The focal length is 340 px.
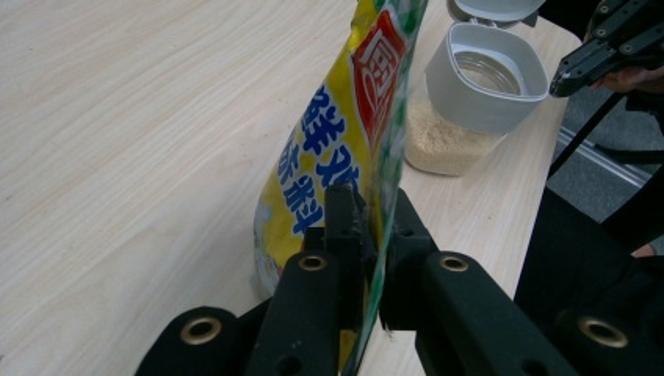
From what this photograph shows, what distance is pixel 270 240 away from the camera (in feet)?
0.594

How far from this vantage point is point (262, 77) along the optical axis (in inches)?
13.02

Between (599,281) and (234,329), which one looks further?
(599,281)

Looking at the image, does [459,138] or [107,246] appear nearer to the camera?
[107,246]

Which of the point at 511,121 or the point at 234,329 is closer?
the point at 234,329

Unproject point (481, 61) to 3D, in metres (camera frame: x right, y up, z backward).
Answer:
(0.121, 0.102, -0.274)

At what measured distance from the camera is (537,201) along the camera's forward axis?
1.046 feet

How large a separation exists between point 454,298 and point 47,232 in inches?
10.58

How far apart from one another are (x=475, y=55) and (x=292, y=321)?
280 mm

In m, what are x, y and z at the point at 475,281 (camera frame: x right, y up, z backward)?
(0.028, -0.018, -0.066)

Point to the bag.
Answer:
[337,148]

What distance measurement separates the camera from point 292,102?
12.68 inches

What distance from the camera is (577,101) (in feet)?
4.883

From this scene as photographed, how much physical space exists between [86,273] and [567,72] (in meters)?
0.353

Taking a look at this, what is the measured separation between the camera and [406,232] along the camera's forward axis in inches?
3.32

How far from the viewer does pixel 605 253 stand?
41.3cm

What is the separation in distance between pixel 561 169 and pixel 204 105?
4.505 feet

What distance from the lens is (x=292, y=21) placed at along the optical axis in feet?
1.252
